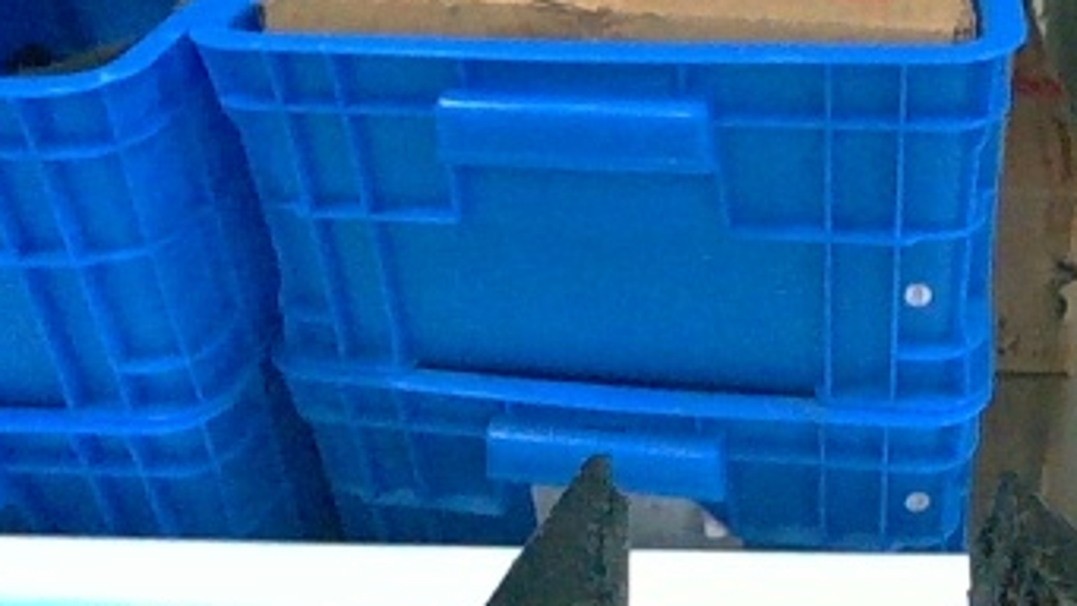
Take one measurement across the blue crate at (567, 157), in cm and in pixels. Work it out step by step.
Physical size ≈ 30.2 cm
Edge pixels: (263, 204), (1009, 91)
Apparent size = √((1009 - 263)² + (204 - 91)²) = 755 px
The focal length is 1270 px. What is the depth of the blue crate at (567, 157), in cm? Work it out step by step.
Distance = focal length × physical size / apparent size = 1270 × 30.2 / 755 = 50.8 cm
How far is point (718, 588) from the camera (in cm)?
51.3
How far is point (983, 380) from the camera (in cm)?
52.6
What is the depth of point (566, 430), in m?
0.547
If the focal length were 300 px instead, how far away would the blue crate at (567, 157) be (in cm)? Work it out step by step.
Distance = focal length × physical size / apparent size = 300 × 30.2 / 755 = 12.0 cm
